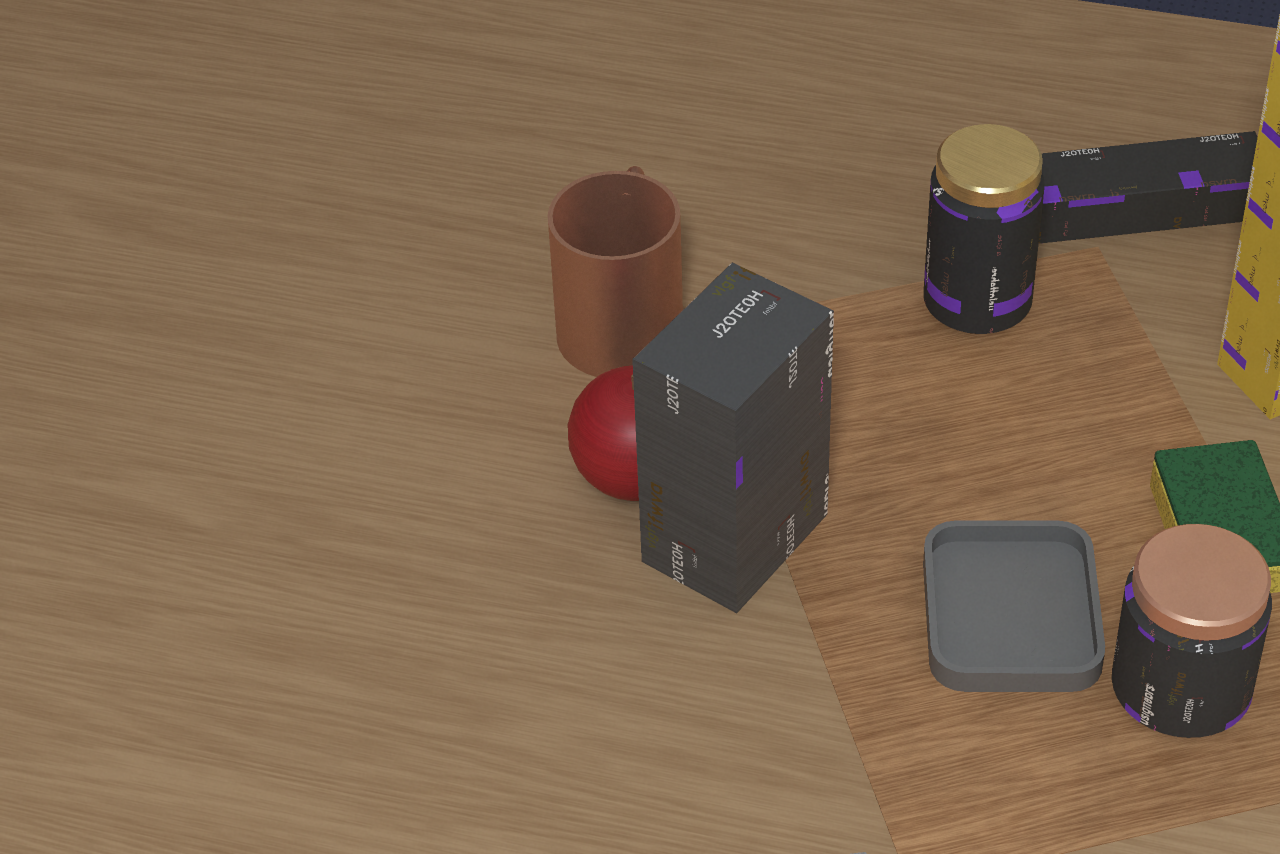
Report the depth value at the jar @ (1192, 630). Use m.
1.37 metres
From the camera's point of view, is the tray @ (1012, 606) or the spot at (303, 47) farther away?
the spot at (303, 47)
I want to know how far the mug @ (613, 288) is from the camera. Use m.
1.58 metres
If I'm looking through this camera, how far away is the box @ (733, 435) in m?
1.40 metres
